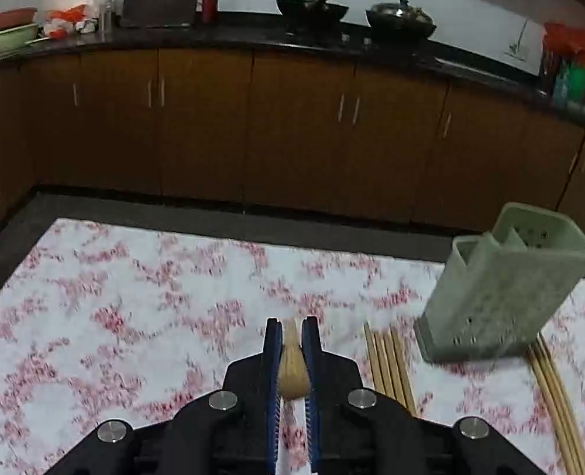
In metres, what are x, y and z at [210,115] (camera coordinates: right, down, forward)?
(-0.325, -0.483, 1.350)

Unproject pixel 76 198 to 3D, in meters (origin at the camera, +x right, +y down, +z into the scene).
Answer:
(-1.097, -0.201, 1.593)

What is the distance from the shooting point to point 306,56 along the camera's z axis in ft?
3.975

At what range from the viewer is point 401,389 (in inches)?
10.97

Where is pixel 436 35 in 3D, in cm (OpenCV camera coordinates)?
(76.5, -106.9, 159.1)

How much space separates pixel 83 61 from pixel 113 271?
1336mm

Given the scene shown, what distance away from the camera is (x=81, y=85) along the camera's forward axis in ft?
4.126

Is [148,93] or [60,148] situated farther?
[60,148]

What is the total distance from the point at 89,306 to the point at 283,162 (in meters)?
1.222

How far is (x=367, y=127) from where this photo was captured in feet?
4.457

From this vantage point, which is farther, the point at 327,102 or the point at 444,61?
the point at 444,61

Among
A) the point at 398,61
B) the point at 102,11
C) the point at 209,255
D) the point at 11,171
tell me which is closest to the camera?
the point at 209,255

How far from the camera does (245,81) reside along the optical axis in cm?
127.1

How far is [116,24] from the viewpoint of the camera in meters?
1.547

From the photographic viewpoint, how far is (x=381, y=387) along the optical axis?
281 mm

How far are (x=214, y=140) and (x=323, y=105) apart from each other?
0.459m

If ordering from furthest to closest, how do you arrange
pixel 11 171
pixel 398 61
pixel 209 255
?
1. pixel 11 171
2. pixel 398 61
3. pixel 209 255

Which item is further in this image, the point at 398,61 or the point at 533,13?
the point at 533,13

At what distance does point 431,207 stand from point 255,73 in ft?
3.133

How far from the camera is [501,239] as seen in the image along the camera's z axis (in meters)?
0.290

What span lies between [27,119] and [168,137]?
0.786 meters

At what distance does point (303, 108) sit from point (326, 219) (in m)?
0.545

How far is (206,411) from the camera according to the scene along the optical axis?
6.8 cm
